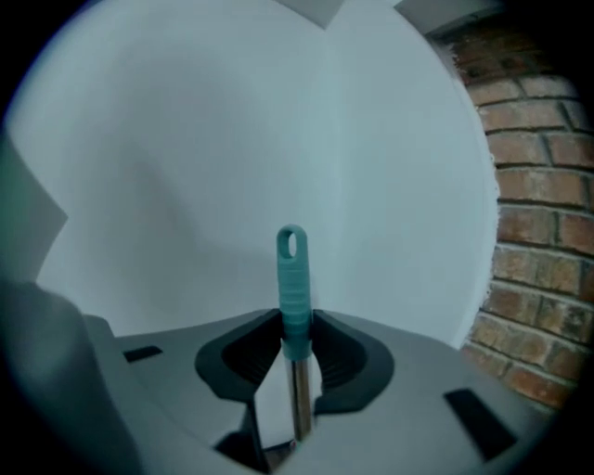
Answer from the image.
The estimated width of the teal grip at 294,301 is 24 mm.
